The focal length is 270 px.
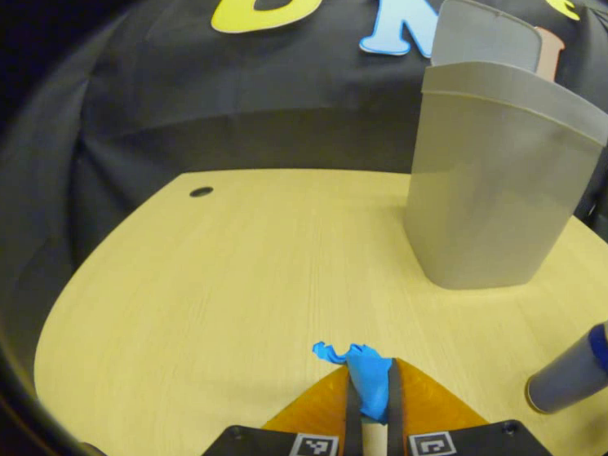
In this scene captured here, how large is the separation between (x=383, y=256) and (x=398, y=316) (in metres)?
0.118

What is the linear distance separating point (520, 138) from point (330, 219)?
332 mm

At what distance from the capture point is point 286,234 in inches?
16.10

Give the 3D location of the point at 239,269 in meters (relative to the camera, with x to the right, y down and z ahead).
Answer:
(-0.087, 0.060, 0.336)

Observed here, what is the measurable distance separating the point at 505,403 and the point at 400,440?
0.188m

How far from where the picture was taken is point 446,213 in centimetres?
24.3

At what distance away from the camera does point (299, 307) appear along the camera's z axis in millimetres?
272

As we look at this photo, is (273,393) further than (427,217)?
No

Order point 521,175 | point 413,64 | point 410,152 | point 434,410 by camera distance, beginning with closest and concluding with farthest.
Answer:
point 434,410 < point 521,175 < point 413,64 < point 410,152

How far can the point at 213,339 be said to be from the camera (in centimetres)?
23.5

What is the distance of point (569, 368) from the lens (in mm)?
92

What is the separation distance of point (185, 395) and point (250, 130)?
674mm

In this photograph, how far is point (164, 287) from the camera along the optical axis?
0.308 m

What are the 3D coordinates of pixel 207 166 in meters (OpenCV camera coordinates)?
(-0.298, -0.212, 0.736)

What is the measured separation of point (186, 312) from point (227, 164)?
1.849 ft

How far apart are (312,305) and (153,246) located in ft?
1.012

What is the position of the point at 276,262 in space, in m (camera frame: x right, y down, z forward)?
(-0.038, 0.051, 0.347)

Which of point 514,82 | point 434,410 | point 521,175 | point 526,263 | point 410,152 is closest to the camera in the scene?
point 434,410

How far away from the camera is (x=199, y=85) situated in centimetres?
58.7

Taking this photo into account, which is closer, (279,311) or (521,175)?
(521,175)

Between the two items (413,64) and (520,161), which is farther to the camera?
(413,64)

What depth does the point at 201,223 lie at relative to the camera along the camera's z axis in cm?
45.9

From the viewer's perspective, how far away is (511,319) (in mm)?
216
